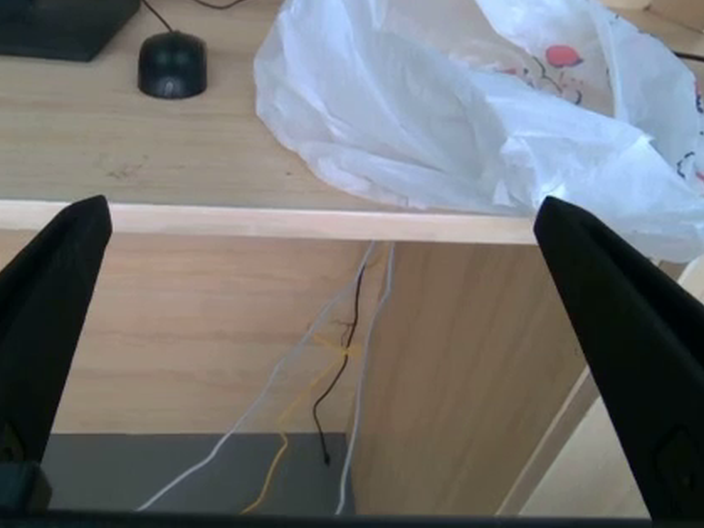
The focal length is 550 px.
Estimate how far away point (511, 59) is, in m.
0.477
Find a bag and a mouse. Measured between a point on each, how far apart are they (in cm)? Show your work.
Bag: pixel (464, 93), depth ≈ 23.8 cm
Mouse: pixel (173, 79), depth ≈ 40.3 cm
Difference in the image plane ≈ 17.0 cm
Depth difference = 40.3 − 23.8 = 16.5 cm
Straight-line distance = √(difference in the image plane² + depth difference²) = √(17.0² + 16.5²) = 23.7 cm
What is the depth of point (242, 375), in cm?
113.3
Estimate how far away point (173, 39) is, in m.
0.419
